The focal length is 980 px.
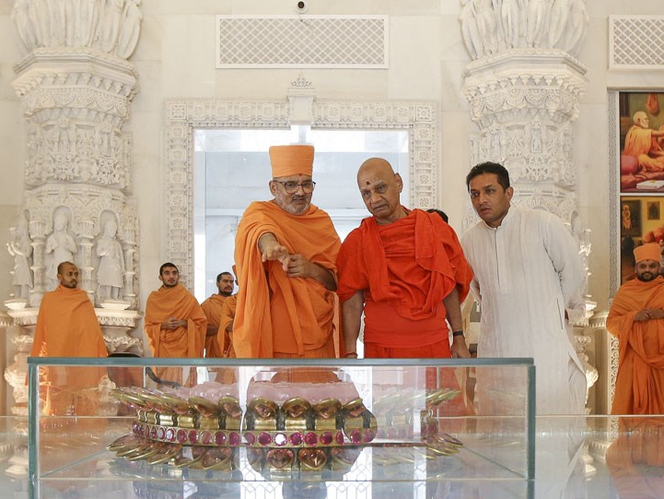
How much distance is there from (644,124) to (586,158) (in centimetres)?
65

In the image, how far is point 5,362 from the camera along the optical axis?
8.66 meters

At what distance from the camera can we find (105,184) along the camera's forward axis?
8351 mm

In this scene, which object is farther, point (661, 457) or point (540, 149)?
point (540, 149)

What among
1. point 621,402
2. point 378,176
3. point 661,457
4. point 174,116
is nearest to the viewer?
point 661,457

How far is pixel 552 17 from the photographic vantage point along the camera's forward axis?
8317 millimetres

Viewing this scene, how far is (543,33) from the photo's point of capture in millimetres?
8323

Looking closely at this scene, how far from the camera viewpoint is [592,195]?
8.95m

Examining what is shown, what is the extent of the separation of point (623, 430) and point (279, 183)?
81.2 inches

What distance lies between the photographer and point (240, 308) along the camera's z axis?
13.7ft

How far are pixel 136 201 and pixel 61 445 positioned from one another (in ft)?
23.0

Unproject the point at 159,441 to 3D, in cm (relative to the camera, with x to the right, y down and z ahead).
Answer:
(-35, 39, 199)

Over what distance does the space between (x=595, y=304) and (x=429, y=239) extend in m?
4.95

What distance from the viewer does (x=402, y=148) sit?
9.26 m

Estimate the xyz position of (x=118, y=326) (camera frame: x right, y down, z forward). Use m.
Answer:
(-1.85, 0.66, 8.42)

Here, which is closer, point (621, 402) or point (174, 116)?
point (621, 402)

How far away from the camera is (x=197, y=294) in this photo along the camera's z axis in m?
10.8

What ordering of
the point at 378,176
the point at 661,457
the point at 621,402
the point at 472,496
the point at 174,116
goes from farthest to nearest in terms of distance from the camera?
the point at 174,116 > the point at 621,402 > the point at 378,176 > the point at 661,457 > the point at 472,496

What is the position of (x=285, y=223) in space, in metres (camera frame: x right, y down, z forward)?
(-0.20, -0.11, 4.25)

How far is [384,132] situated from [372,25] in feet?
3.20

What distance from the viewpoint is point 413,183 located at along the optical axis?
8.82 metres

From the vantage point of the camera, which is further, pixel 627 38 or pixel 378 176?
pixel 627 38

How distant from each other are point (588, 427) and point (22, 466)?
4.88 ft
